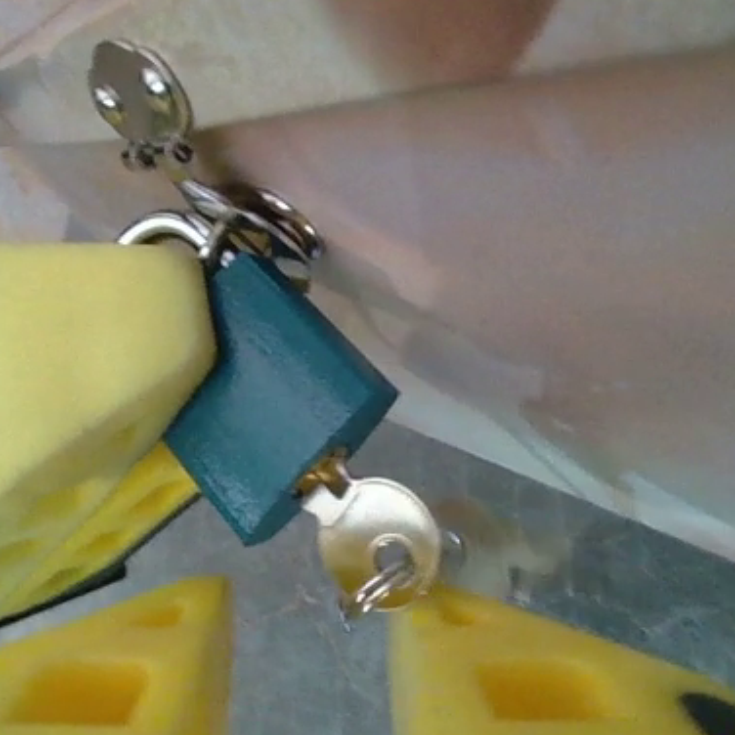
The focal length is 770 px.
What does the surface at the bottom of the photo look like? It is a grey, slightly scuffed surface.
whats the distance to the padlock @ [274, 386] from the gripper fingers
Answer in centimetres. 3.0 centimetres
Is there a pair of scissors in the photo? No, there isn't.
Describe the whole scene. A teal padlock with a metal shackle sits at an angle near the middle, with a round-headed key in its keyhole and more shiny metal pieces by the shackle. Yellow gripper parts with cut-out openings reach in from the left and the bottom. Behind them are a grey surface and a blurry, pale pinkish-brown sheet that looks like clear plastic.
